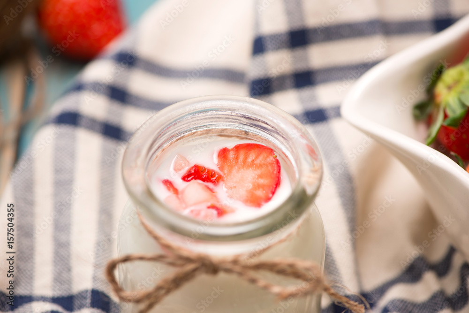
Given the point at x=64, y=142 and the red strawberry at pixel x=250, y=172, return the one farther from the camera. Answer: The point at x=64, y=142
Given the point at x=130, y=239 and the point at x=387, y=242, return the one farther from the camera. Answer: The point at x=387, y=242
Given the point at x=39, y=144 and the glass jar rim, return the one farther from the camera. Answer: The point at x=39, y=144
